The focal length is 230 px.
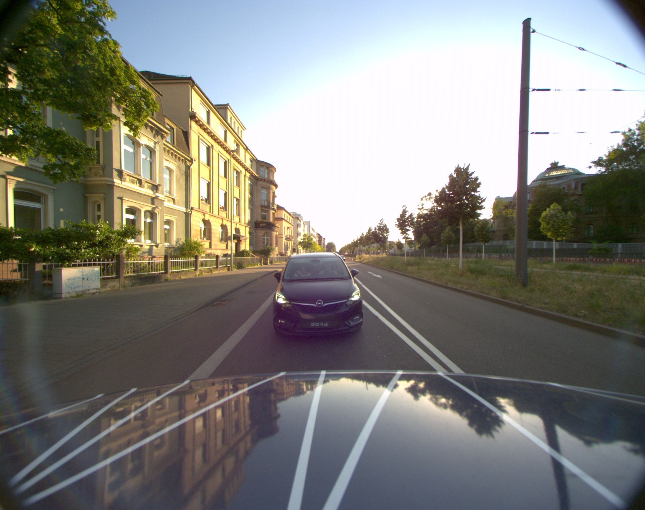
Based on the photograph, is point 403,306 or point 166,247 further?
point 166,247

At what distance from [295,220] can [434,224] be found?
46.1 meters

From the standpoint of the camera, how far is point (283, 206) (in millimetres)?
54844

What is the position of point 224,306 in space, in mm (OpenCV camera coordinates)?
(-3442, 1699, 7840)

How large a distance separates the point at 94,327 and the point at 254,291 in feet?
19.2

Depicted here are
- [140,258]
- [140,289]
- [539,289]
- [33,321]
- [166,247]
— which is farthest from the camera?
[166,247]

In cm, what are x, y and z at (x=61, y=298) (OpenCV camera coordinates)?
(-819, 128, 708)

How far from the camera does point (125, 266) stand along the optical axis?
35.3 ft

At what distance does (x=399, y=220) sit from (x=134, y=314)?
20527 millimetres

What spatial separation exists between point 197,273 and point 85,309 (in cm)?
804

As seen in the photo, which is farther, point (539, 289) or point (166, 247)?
point (166, 247)

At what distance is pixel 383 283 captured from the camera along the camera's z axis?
40.2ft

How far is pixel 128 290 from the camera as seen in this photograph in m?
9.60

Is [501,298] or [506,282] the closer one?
[501,298]

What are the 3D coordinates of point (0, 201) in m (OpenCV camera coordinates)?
(-12.10, -2.10, 8.48)

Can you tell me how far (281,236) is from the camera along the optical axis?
54.9 m

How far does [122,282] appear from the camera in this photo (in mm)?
9403

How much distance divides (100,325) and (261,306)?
3.93m

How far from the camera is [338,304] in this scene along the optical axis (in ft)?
13.1

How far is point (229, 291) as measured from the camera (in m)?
10.0

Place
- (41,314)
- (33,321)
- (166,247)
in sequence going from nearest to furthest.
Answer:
(33,321) → (41,314) → (166,247)

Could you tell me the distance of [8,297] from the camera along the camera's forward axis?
263 inches

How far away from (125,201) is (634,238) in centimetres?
7160
